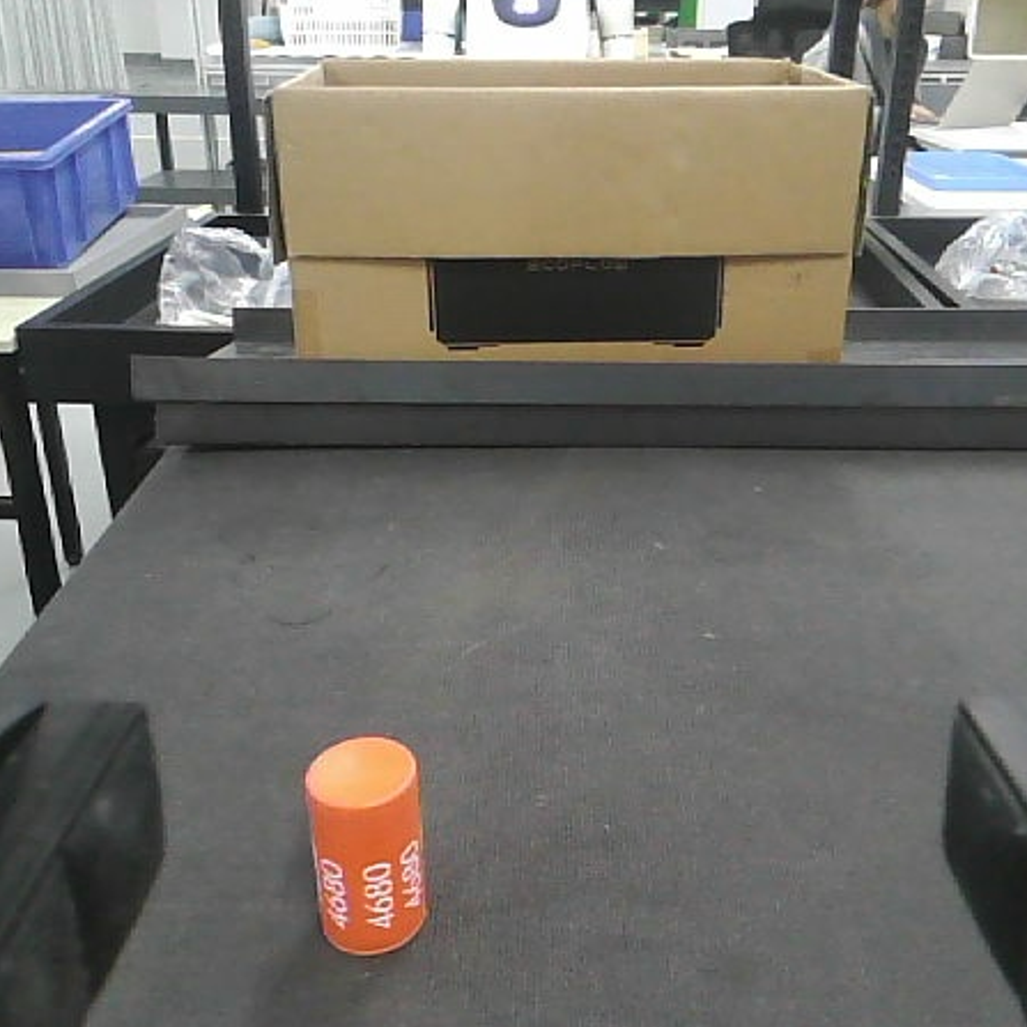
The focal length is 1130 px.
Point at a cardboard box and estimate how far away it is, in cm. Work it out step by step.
Pixel: (483, 207)
Endpoints: (281, 211), (860, 211)
Apparent span = 860 - 281 = 579 px
Physical span ≈ 46.1 cm
Distance from the camera = focal length × physical span / apparent span = 1130 × 46.1 / 579 = 90.0 cm
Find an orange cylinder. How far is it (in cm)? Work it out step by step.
Pixel: (361, 782)
Endpoints: (359, 739), (374, 952)
Apparent span = √((374 - 359)² + (952 - 739)²) = 214 px
Physical span ≈ 8.9 cm
Distance from the camera = focal length × physical span / apparent span = 1130 × 8.9 / 214 = 47.0 cm
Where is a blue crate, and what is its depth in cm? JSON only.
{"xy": [24, 178], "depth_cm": 148.9}
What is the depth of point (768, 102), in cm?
87.5
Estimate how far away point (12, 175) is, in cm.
148.6
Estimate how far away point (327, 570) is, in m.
0.78
